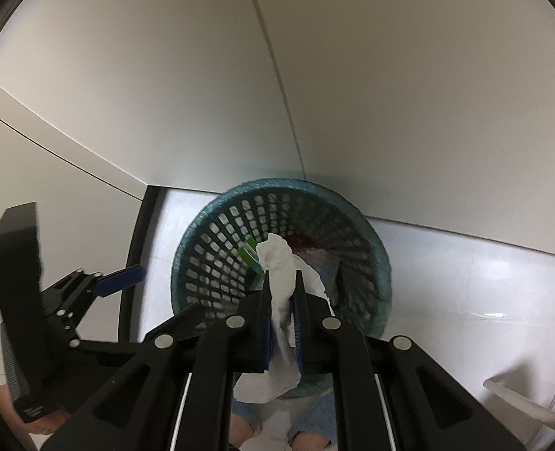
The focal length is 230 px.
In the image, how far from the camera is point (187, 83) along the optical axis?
0.512 feet

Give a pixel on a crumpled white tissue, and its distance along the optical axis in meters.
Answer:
(279, 277), 0.109 meters

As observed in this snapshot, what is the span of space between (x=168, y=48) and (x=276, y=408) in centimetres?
66.2

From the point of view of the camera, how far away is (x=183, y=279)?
0.289 m

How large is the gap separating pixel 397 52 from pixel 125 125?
0.314m

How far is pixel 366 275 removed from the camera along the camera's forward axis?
10.57 inches

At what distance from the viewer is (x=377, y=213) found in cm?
36.5

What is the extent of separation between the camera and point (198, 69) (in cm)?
13.9

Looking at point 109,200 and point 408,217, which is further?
point 109,200

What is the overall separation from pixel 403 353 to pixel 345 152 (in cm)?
19.9

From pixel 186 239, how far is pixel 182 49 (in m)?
0.229

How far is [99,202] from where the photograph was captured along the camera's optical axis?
389 mm

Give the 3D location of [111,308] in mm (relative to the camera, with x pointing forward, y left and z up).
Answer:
(459, 439, -219)

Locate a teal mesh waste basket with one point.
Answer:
(212,248)

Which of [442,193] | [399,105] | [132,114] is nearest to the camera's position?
[399,105]

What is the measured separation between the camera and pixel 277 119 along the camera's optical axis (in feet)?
0.628

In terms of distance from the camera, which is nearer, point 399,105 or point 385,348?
point 385,348

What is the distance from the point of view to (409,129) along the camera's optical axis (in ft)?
0.498

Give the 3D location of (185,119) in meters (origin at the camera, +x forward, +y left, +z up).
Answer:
(0.215, 0.101, 0.114)
